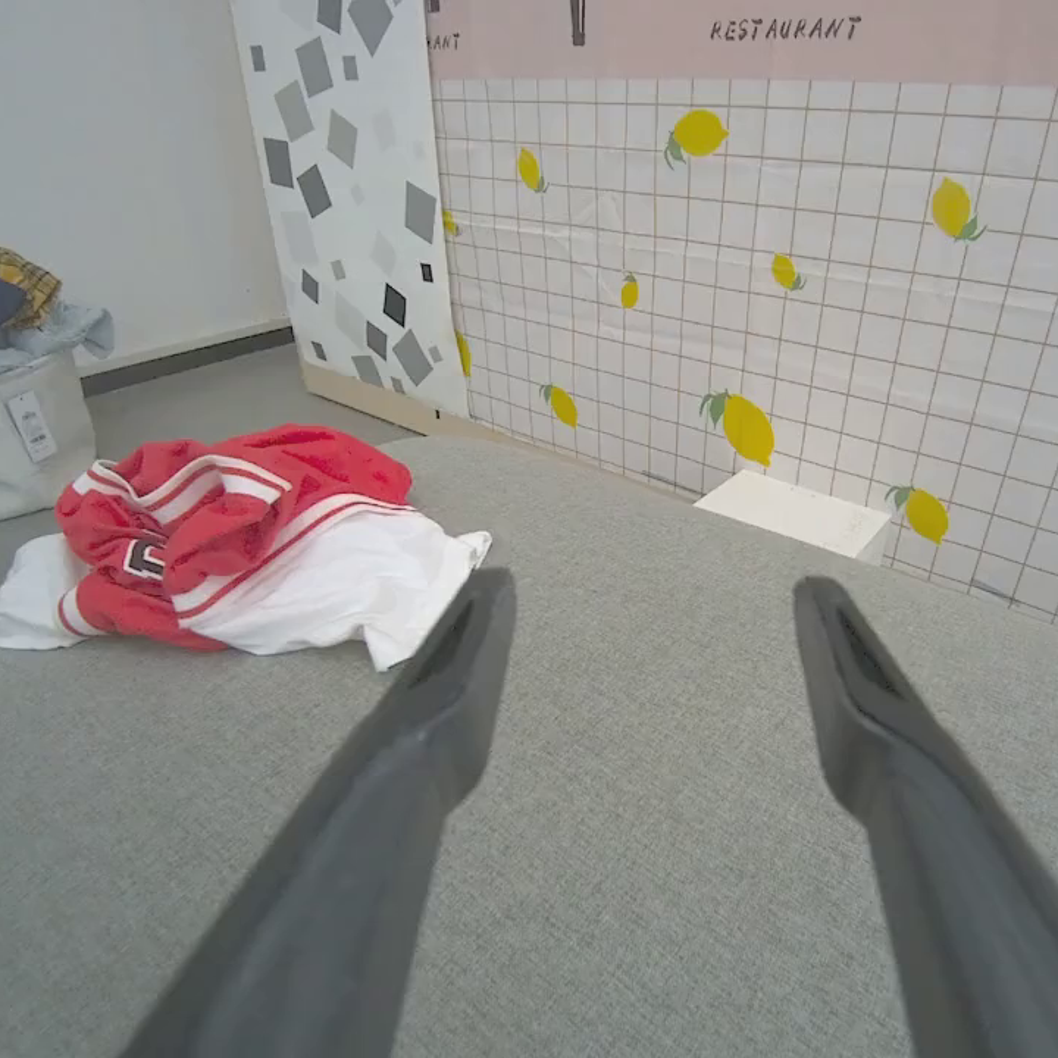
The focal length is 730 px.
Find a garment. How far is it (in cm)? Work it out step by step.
Location: (246, 545)
Endpoints: (63, 531), (483, 556)
Span in pixels = √((483 - 63)² + (556 - 531)²) = 421 px
Actual span ≈ 20.7 cm
Distance from the camera = focal length · actual span / span in pixels = 730 · 20.7 / 421 = 35.9 cm
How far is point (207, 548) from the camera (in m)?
0.320
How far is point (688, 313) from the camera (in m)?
0.988
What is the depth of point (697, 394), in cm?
103.4
